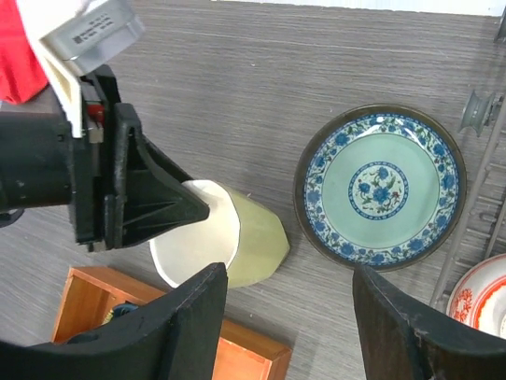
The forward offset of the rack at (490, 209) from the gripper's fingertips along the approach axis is 4.9 in.
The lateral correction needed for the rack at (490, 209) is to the right.
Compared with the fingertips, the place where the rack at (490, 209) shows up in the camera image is higher.
